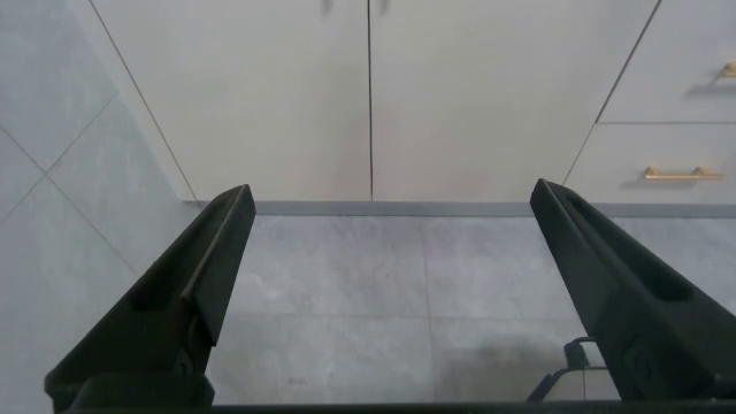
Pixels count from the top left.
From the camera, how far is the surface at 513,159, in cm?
Roughly 79.4 centimeters from the viewpoint.

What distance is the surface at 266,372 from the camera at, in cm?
Close to 76.8 centimeters.

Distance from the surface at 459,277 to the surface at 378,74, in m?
Roughly 0.513 meters.

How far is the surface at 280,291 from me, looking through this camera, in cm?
88.6 centimeters or so.

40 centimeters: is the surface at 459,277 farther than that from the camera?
yes

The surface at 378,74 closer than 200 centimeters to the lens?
yes

